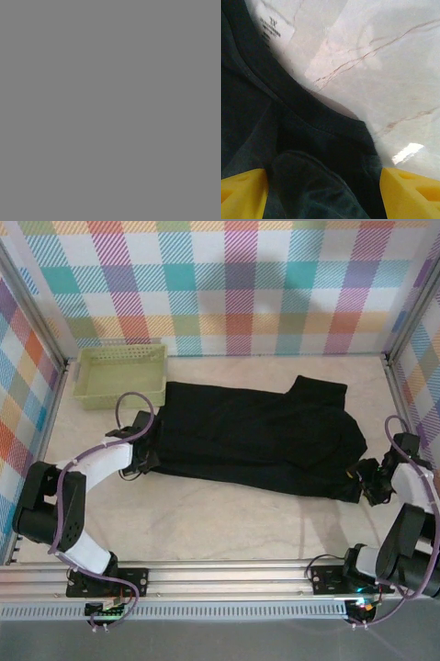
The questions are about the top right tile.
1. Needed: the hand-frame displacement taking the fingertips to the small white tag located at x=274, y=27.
left: 3.1 cm, up: 6.9 cm, forward: 5.8 cm
